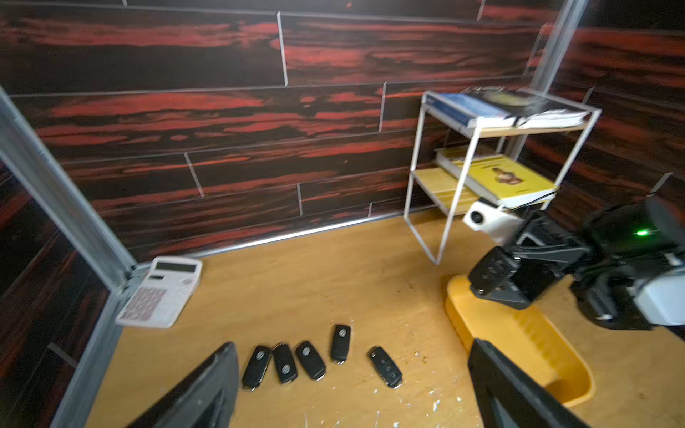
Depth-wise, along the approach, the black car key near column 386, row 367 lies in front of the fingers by 8.2 inches.
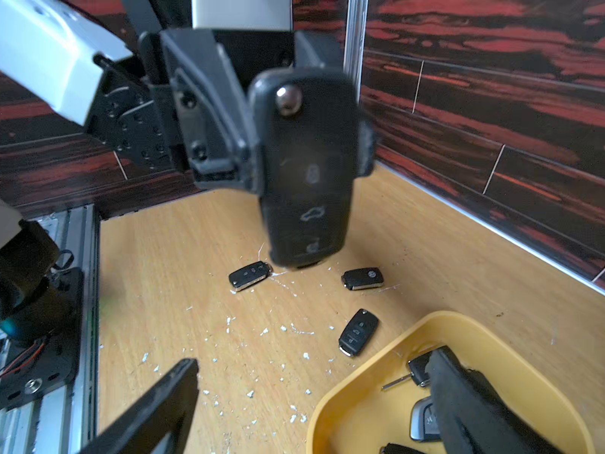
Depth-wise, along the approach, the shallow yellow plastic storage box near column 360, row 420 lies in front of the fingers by 4.1 inches.
